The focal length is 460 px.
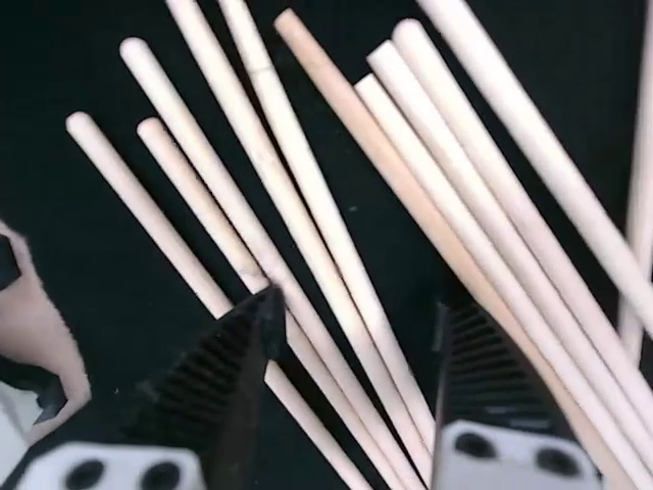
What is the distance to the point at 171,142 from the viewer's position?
4.52 inches

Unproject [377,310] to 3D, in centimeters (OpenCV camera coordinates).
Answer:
(1.5, 1.9, 12.6)

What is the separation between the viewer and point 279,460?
6.33 inches

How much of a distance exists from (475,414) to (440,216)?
4.6cm

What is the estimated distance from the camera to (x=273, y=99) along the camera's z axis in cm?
10.5

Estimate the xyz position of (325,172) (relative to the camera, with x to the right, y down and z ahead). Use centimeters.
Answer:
(0.1, -1.6, 11.2)

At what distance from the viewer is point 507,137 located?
102 mm

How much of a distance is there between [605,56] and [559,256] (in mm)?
44

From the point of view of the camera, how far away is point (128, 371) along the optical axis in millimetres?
152

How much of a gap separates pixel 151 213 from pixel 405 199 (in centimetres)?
6.6

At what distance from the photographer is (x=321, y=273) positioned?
124 millimetres

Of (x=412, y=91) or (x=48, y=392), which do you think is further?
(x=48, y=392)

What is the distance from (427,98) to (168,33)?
2.30 inches

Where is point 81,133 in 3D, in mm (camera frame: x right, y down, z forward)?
(-59, -26, 114)

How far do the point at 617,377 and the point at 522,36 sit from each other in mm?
90

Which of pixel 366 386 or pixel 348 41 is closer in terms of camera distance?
pixel 348 41

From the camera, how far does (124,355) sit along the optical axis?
149 millimetres

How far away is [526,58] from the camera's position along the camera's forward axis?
0.311ft

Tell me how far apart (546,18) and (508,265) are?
55 mm

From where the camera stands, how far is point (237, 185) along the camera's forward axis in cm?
11.7

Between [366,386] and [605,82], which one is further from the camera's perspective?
[366,386]
